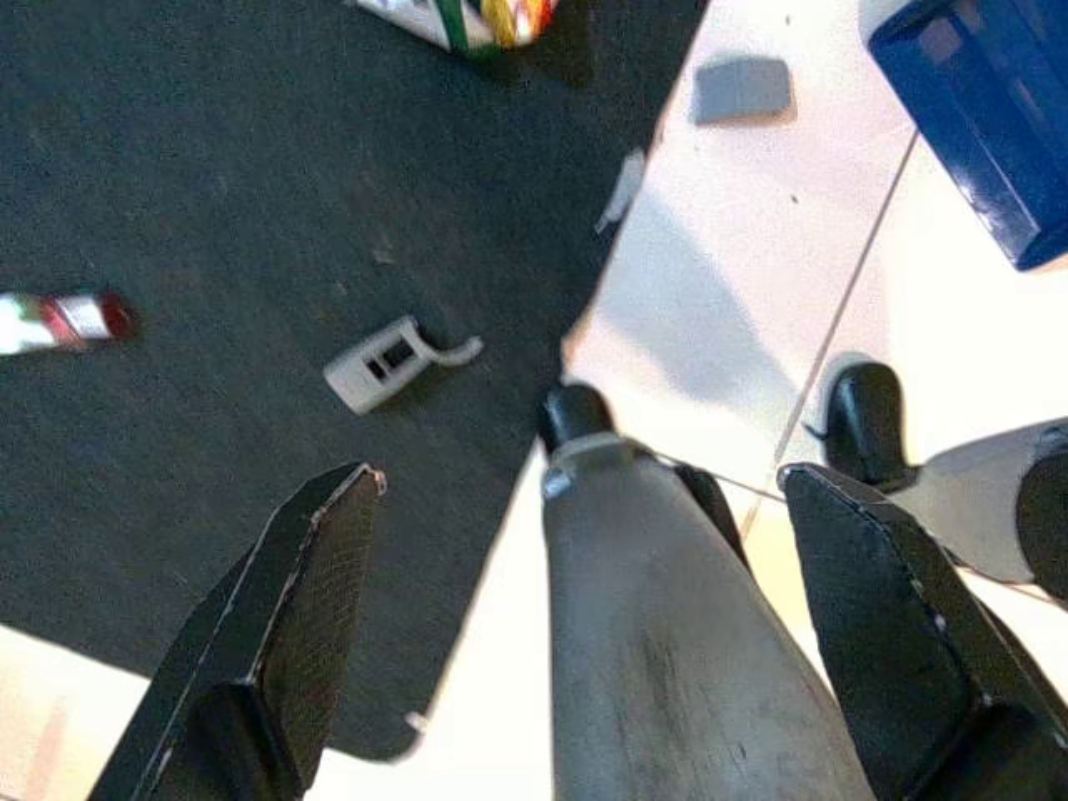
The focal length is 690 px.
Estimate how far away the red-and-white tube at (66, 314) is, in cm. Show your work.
Physical size ~ 4.6 cm
Edge pixels: (66, 296), (66, 347)
Apparent size = 347 - 296 = 51 px
Depth = focal length * physical size / apparent size = 690 * 4.6 / 51 = 62.2 cm
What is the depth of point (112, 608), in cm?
66.3
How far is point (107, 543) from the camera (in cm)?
65.5
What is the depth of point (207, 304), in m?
0.630
